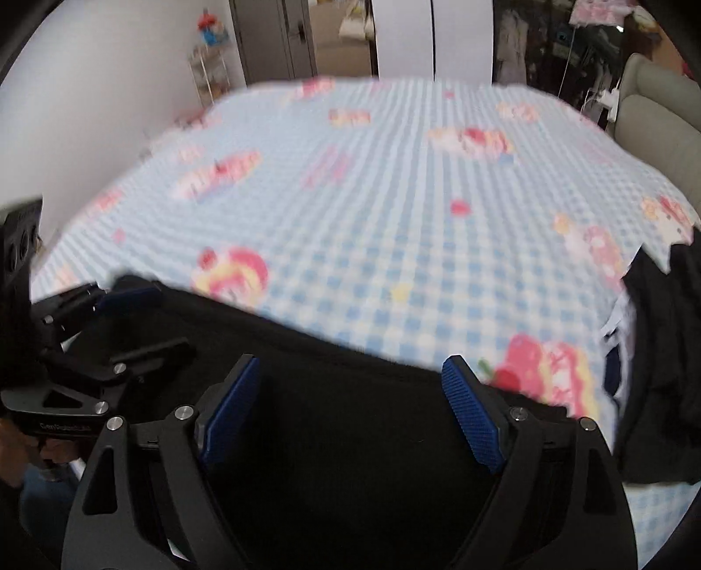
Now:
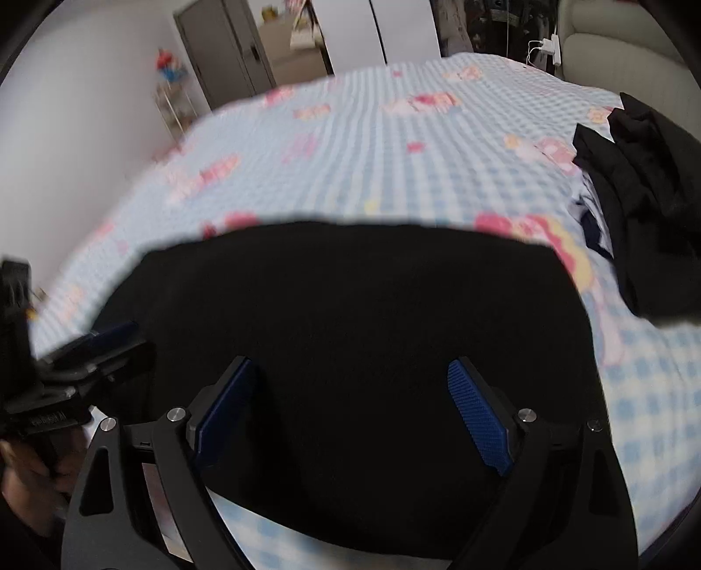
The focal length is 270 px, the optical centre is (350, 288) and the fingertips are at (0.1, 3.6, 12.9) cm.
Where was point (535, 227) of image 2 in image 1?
[562, 361]
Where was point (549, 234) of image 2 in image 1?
[573, 373]
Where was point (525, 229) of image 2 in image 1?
[552, 363]
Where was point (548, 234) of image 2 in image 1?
[572, 374]
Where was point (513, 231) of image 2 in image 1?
[541, 365]
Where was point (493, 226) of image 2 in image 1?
[524, 356]
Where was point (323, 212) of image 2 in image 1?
[344, 279]
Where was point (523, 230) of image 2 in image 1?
[550, 364]
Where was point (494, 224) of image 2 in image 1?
[525, 354]
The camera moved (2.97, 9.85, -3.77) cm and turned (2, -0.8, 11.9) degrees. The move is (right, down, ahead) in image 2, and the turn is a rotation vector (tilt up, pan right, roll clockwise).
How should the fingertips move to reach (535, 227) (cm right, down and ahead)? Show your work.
Match in image 1: (562, 361)
Lens distortion: too large to triangulate
Depth ~ 23.0 cm
Right of the camera ~ 19.5 cm
Down from the camera ~ -6.4 cm
Offset = (right, down, depth) - fingertips = (19.5, -6.4, 23.0) - (0.1, 3.6, 12.9) = (19.4, -10.0, 10.1) cm
Between the fingers? no
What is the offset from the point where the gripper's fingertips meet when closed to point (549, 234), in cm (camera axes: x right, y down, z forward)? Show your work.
Match in image 1: (573, 373)
Lens distortion: too large to triangulate
Depth ~ 22.0 cm
Right of the camera ~ 20.7 cm
Down from the camera ~ -5.6 cm
Offset = (right, down, depth) - fingertips = (20.7, -5.6, 22.0) - (0.1, 3.6, 12.9) = (20.6, -9.2, 9.1) cm
Between the fingers? no
